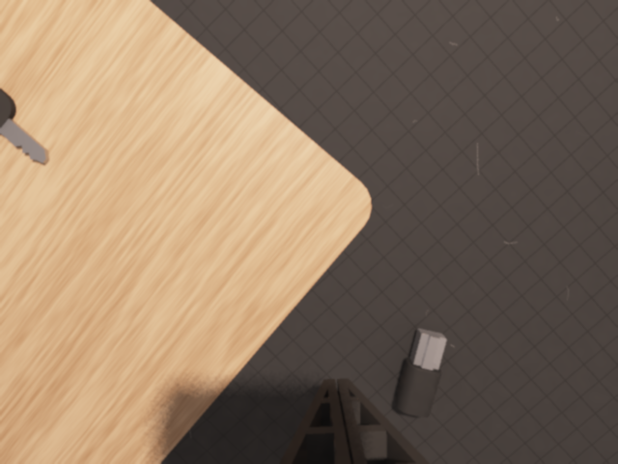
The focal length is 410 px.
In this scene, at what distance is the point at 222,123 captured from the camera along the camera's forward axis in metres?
0.180

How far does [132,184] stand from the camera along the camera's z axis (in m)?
0.183

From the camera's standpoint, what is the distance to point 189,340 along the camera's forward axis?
0.192 metres

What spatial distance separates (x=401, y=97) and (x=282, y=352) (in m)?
0.129

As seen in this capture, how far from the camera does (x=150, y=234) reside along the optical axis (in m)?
0.186

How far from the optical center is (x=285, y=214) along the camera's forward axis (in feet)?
0.607

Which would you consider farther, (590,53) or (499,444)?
(499,444)

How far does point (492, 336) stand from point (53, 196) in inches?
8.36

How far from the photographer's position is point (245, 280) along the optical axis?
189mm

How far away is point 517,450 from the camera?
199mm

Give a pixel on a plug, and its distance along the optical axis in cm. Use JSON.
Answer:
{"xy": [421, 374], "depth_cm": 18.0}

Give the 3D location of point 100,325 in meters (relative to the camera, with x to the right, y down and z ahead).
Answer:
(-0.097, 0.044, 0.191)

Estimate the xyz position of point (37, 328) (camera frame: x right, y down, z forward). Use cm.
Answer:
(-12.7, 4.5, 19.1)

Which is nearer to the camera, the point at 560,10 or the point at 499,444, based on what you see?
the point at 560,10

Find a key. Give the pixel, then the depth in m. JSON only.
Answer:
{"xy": [17, 131], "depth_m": 0.178}

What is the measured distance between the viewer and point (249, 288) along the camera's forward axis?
18.9 centimetres

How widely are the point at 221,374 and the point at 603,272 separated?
185 millimetres

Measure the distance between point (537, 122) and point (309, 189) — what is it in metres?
0.105
